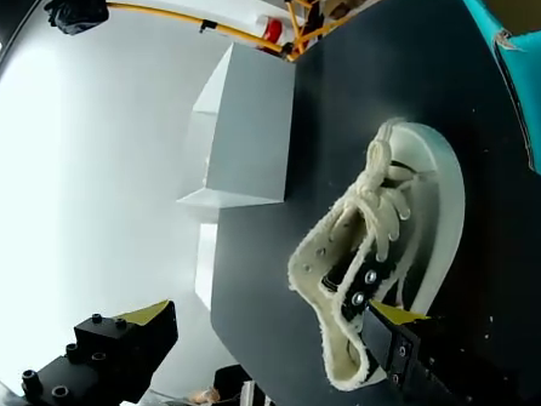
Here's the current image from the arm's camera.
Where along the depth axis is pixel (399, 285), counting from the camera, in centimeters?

Approx. 16.9 cm

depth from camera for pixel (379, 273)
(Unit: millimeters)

Approx. 169 mm

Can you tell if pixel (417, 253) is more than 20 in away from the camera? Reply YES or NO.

NO

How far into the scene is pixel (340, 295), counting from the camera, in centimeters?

Approx. 16.0 cm

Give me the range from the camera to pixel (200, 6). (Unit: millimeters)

Approx. 1560 mm

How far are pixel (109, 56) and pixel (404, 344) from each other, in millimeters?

Approx. 1944 mm

